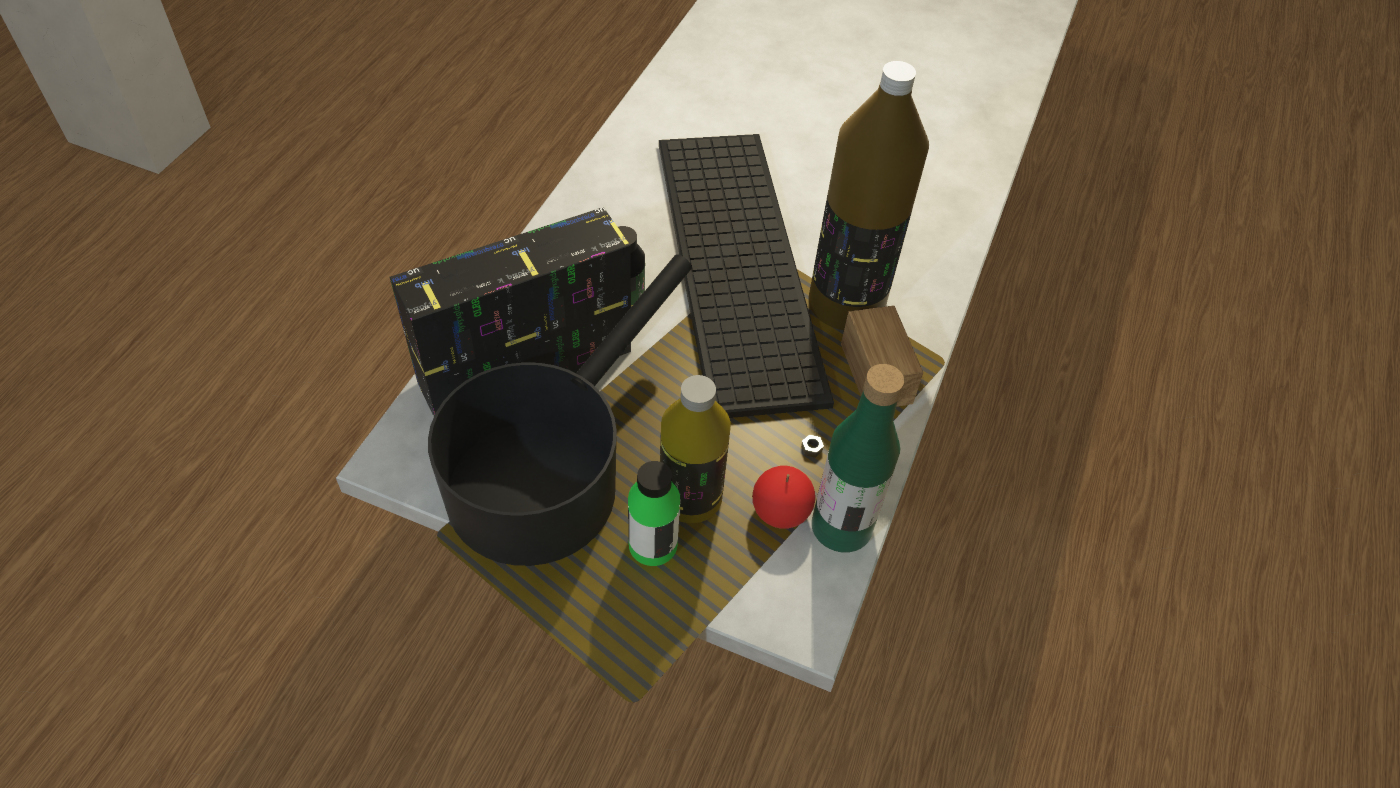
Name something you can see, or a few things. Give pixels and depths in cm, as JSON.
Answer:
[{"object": "bottle", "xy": [653, 515], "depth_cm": 94.0}, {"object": "keyboard", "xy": [742, 278], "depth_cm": 122.0}]

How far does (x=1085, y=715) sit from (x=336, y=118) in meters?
2.05

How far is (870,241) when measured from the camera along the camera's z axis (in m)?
1.09

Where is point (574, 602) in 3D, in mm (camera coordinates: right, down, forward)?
(-115, 191, 982)

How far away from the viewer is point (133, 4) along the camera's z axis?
216.6 cm

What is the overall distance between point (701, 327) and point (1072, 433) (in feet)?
3.79

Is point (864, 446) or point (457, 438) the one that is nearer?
point (864, 446)

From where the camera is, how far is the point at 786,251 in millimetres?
1249

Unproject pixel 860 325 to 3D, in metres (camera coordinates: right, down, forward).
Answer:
(0.169, -0.072, 1.129)

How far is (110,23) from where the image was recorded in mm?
2129

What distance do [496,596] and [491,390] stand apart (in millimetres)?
850

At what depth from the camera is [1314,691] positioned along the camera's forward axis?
1768 mm

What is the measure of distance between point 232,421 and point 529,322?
1186 mm

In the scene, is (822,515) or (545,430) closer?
(822,515)

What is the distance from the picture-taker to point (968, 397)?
6.923 ft

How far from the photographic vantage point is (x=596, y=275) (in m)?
1.04

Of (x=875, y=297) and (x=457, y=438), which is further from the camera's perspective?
(x=875, y=297)

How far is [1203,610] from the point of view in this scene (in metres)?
1.85
